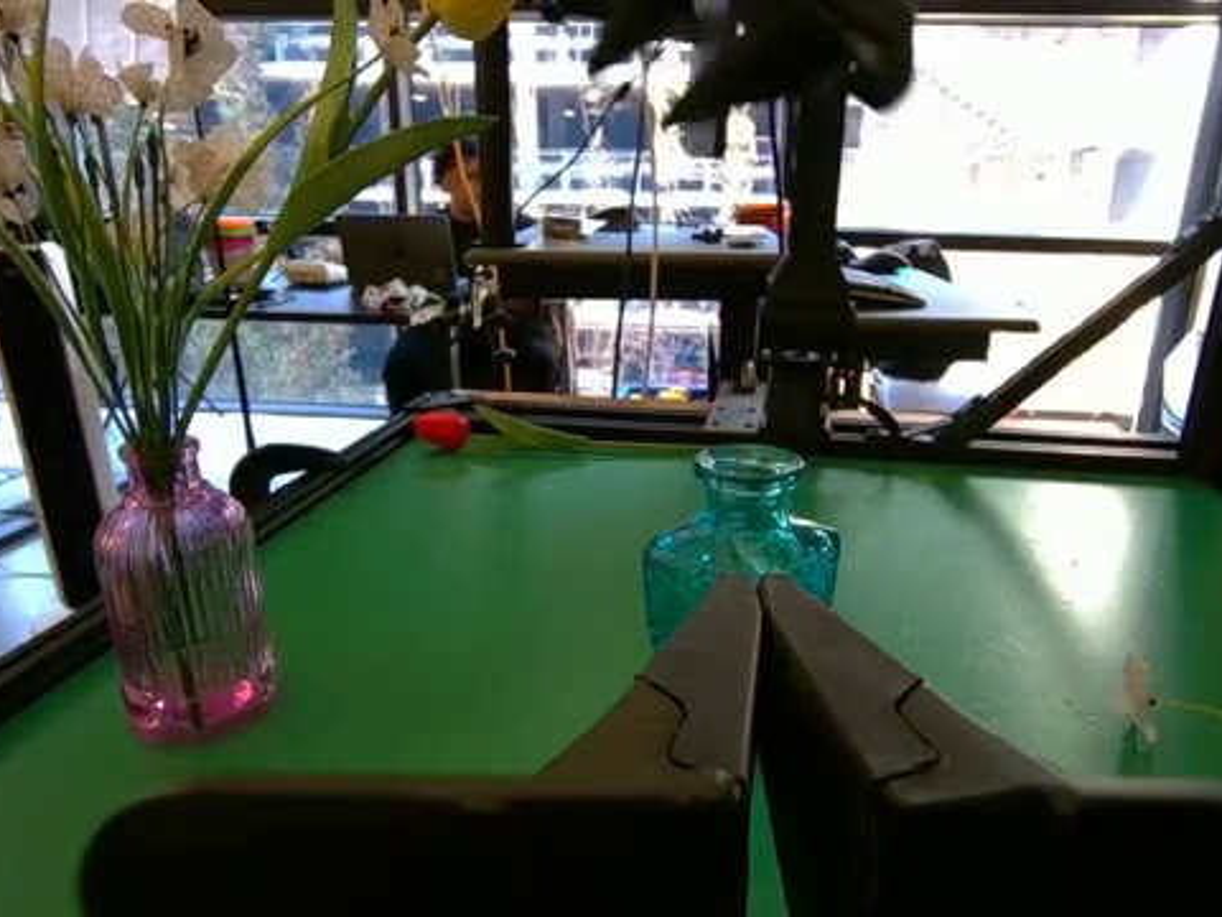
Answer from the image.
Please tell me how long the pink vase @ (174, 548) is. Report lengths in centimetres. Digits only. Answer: 13
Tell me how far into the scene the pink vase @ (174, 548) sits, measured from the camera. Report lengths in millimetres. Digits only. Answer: 344
